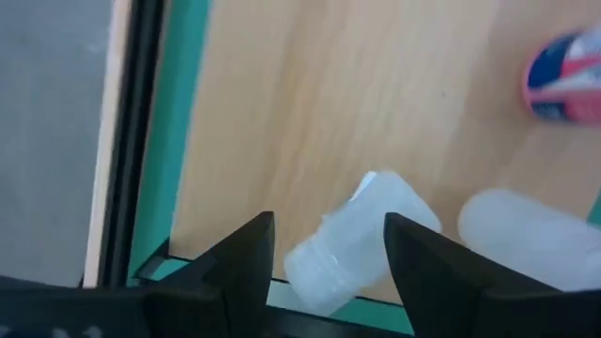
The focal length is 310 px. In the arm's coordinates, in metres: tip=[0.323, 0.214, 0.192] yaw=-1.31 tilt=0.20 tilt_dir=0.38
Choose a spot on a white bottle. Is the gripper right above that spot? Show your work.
White bottle: at (357, 244)
Spot straight below the gripper: (326, 199)
Error right in the picture ≈ 0.014 m
Error up in the picture ≈ -0.018 m
Picture right, in the arm's axes = (cos(yaw), sin(yaw)) = (cos(-1.31), sin(-1.31)) = (0.258, -0.966)
Picture up, in the arm's axes = (-sin(yaw), cos(yaw)) = (0.966, 0.258)
Move = error right × picture right + error up × picture up = 0.014 × (0.258, -0.966) + (-0.018) × (0.966, 0.258) = (-0.014, -0.018) m
Goal = tip + move = (0.323, 0.214) + (-0.014, -0.018) = (0.309, 0.196) m
Distance to move = √((-0.014)² + (-0.018)²) = 0.023 m
Lined up (within 0.02 m)? 0.023 ≥ 0.02, so no
